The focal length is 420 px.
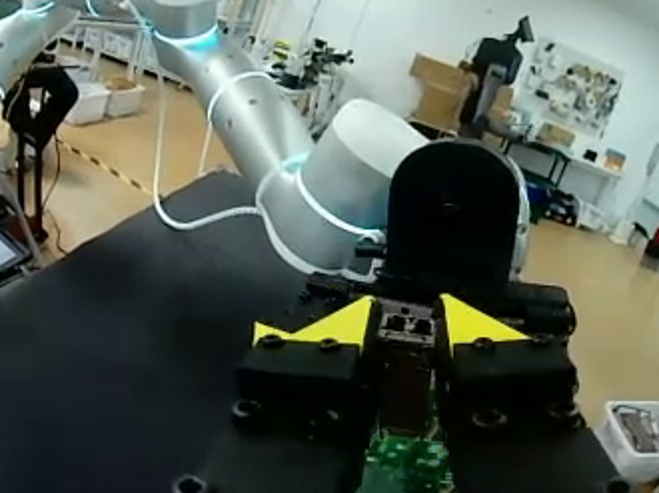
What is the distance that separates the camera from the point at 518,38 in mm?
2209

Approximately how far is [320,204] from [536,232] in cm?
350.7

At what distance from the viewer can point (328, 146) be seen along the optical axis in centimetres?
37.2

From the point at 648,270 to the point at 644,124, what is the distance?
169.2cm

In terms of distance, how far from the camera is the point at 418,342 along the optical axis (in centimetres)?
11.1

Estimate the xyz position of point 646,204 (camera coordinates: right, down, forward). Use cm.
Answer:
(353.7, -30.4, 380.7)

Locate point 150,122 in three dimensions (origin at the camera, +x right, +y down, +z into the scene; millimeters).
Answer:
(-1495, -906, 3136)

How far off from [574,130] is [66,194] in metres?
4.46

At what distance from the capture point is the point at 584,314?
7.362ft

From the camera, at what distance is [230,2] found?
372.1 cm

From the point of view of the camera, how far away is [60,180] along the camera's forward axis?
6.438 ft

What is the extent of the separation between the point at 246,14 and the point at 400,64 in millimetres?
1711

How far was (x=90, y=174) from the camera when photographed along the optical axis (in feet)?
7.03

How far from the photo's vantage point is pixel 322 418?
80mm

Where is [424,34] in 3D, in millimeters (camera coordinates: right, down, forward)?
(906, -2107, 3762)

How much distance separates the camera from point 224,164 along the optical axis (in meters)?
2.80

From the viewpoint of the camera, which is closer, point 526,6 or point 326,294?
point 326,294

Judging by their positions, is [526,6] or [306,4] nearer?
[526,6]

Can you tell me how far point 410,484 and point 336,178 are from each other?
0.843 ft

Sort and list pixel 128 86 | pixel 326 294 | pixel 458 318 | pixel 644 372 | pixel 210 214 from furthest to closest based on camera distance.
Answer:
pixel 128 86
pixel 644 372
pixel 210 214
pixel 326 294
pixel 458 318

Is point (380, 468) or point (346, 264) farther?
point (346, 264)

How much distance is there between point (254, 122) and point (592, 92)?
4423 mm

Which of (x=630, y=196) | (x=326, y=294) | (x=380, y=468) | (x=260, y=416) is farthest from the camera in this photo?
(x=630, y=196)
